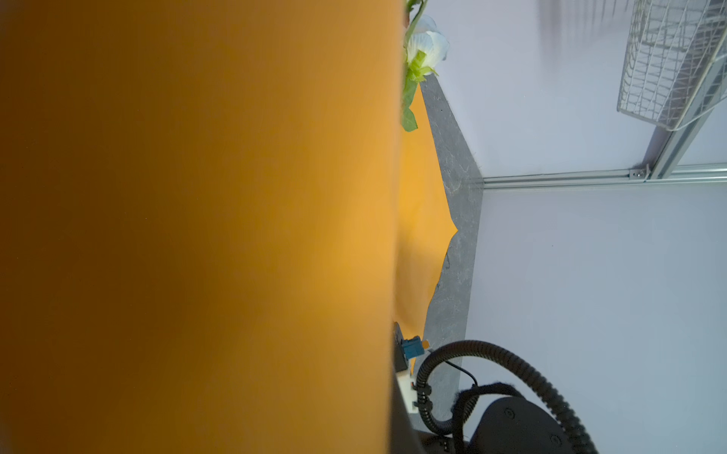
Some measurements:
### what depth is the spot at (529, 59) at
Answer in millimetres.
about 457 mm

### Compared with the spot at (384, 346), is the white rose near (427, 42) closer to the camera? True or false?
false

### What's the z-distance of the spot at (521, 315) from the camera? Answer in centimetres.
about 70.9 cm

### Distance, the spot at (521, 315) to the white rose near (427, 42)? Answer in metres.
about 0.690 m

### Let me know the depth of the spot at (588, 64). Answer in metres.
about 0.442 m

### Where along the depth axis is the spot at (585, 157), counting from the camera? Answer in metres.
about 0.653 m

